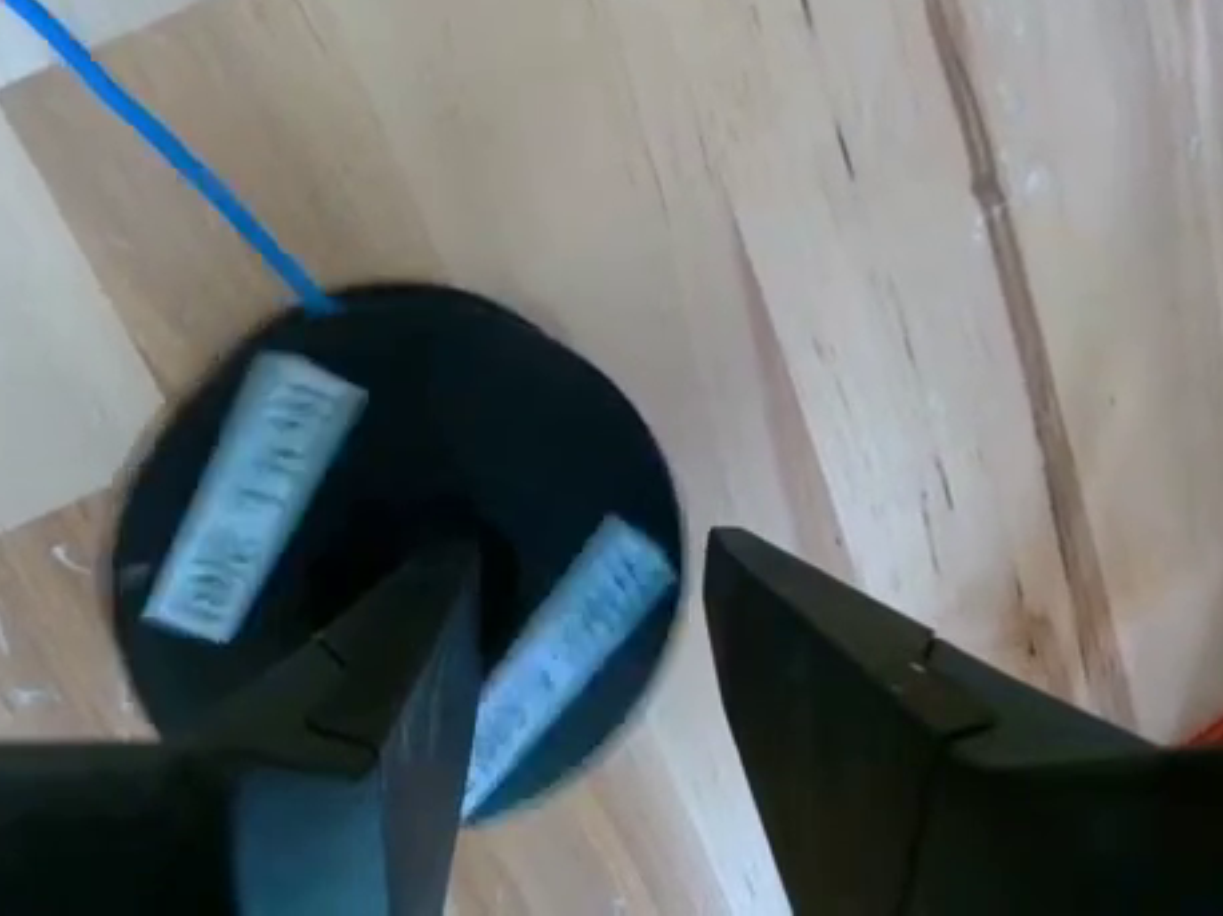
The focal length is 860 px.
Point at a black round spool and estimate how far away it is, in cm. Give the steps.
Pixel: (503, 449)
Edges: (115, 544), (645, 429)
Size in the image = √((645 - 115)² + (544 - 429)²) = 542 px
Actual size ≈ 6.9 cm
Distance = focal length · actual size / size in the image = 860 · 6.9 / 542 = 10.9 cm
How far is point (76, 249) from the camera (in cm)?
10.6
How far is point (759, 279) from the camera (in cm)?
12.1
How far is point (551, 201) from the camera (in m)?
0.11
